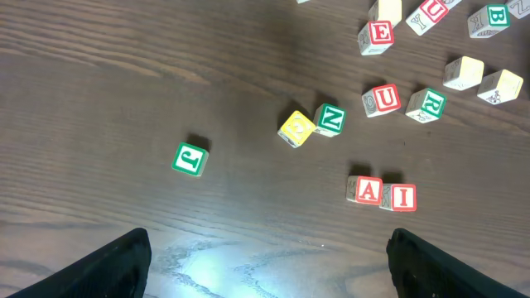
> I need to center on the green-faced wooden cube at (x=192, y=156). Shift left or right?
Left.
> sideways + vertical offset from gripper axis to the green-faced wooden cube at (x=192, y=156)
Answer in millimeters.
Left: 80 mm, down: 62 mm.
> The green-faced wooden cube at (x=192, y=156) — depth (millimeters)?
290 mm.
